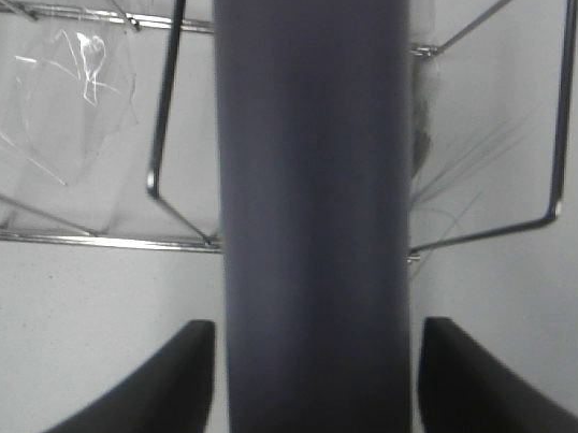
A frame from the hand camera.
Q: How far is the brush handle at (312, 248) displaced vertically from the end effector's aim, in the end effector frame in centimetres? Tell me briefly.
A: Nudge it 3.1 cm up.
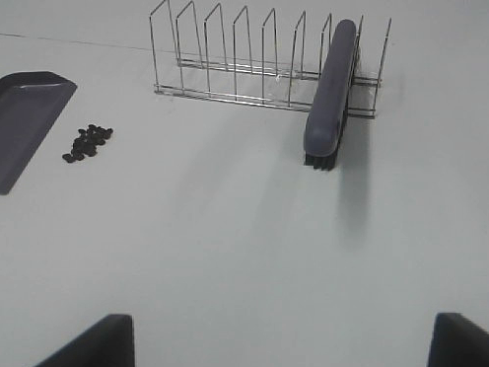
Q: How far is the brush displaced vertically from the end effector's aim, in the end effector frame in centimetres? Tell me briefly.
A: Nudge it 2.2 cm up.
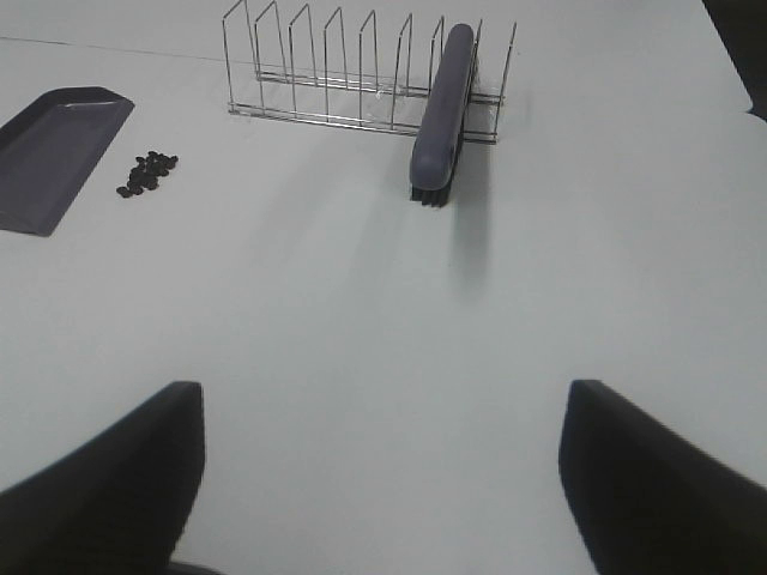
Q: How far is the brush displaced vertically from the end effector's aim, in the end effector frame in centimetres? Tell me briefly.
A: Nudge it 1.8 cm up.
